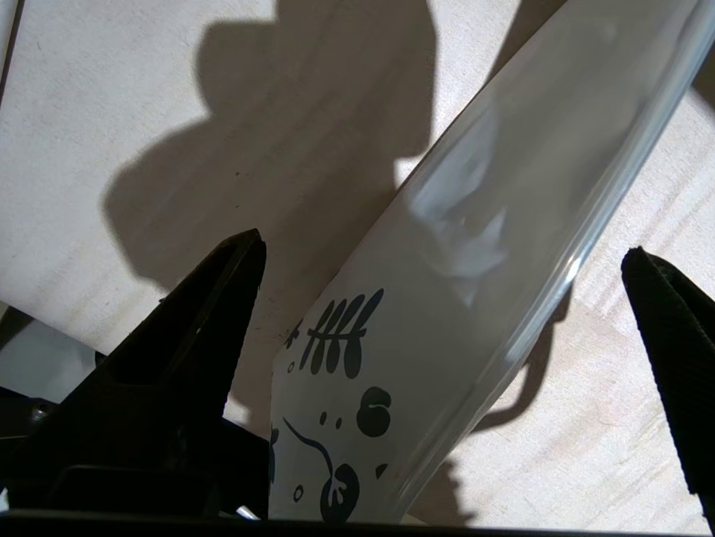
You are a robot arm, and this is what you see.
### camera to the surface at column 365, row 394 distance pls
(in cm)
11.7 cm.

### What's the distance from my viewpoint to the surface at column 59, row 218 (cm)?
16.9 cm.

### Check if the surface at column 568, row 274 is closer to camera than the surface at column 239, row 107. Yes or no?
Yes.

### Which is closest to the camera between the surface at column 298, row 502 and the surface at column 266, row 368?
The surface at column 298, row 502.

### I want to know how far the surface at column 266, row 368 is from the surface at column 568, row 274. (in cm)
13.0 cm.

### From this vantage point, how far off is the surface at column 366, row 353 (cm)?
12.2 cm.

